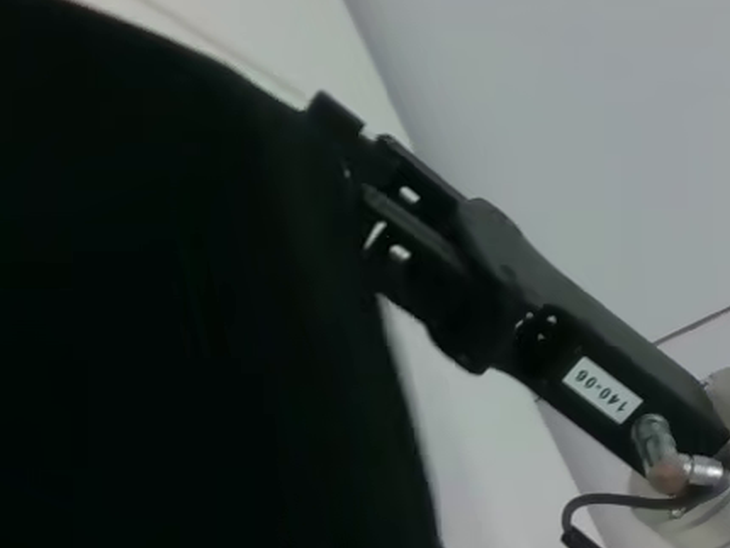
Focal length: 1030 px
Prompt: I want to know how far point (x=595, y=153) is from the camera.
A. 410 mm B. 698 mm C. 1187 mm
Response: B.

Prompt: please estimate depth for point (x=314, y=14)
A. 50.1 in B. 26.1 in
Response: B.

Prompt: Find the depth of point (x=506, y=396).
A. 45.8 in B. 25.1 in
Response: B.

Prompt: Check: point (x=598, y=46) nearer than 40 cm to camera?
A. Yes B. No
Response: B.

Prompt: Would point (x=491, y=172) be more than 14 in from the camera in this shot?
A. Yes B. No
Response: A.

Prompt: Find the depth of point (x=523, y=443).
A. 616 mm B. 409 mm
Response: A.

